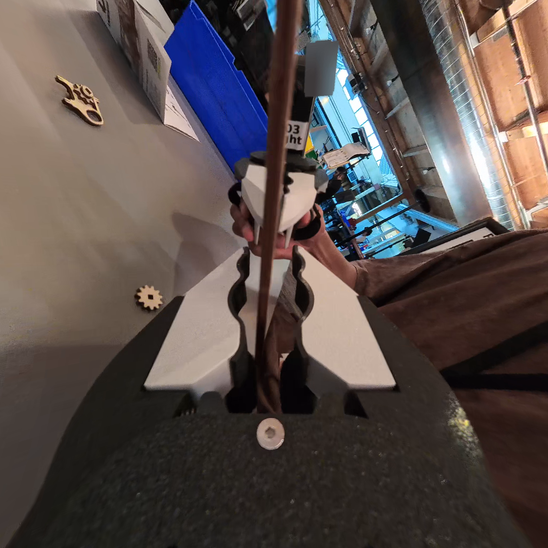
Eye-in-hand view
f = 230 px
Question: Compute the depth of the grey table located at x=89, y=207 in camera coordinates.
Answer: 6.6 in

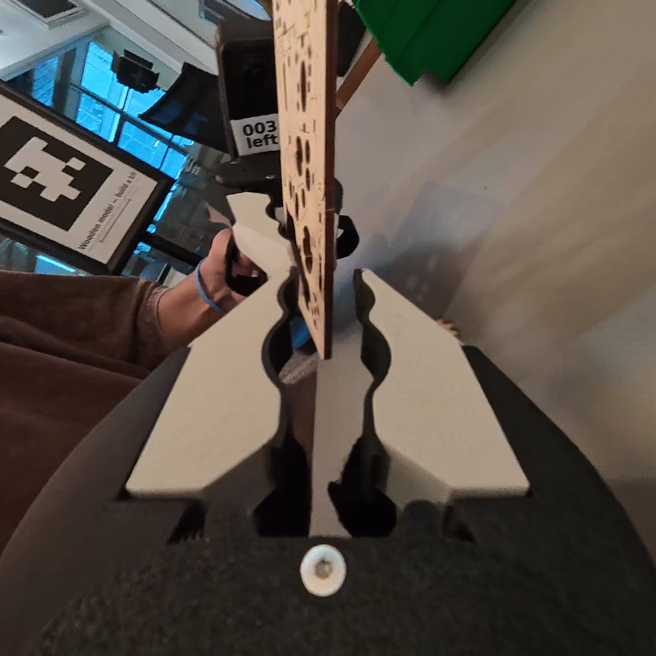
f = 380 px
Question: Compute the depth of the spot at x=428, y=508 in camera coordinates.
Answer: 2.4 in

